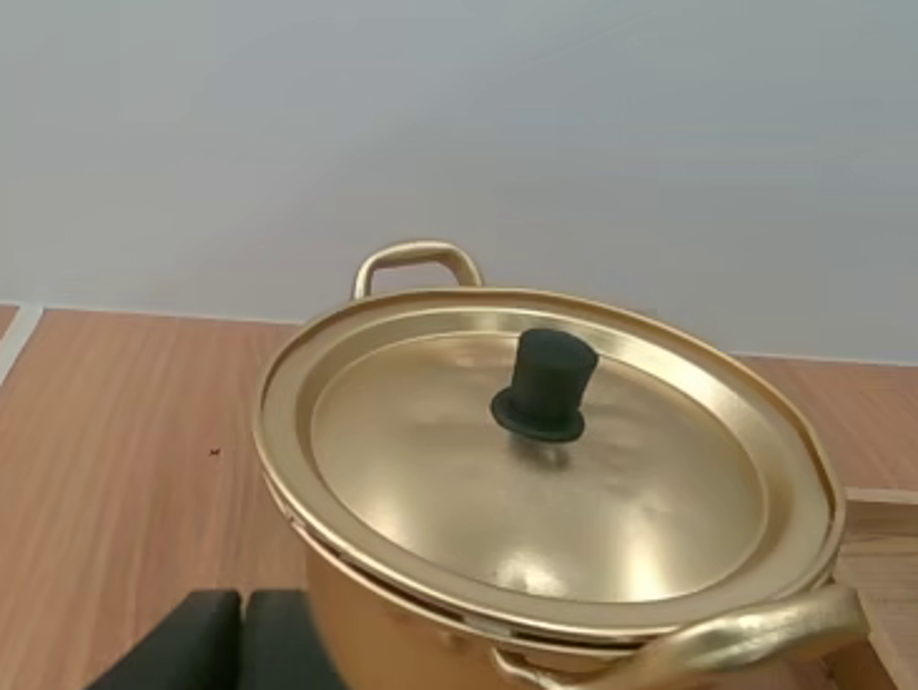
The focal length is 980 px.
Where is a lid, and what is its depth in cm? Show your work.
Position in the image: (613, 490)
Endpoints: (273, 366), (826, 569)
Size in pixels = √((826 - 273)² + (569 - 366)²) = 589 px
True size ≈ 16.5 cm
Distance from the camera = focal length × true size / size in pixels = 980 × 16.5 / 589 = 27.5 cm
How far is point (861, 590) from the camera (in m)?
0.334
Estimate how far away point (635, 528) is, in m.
0.251
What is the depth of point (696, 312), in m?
0.490
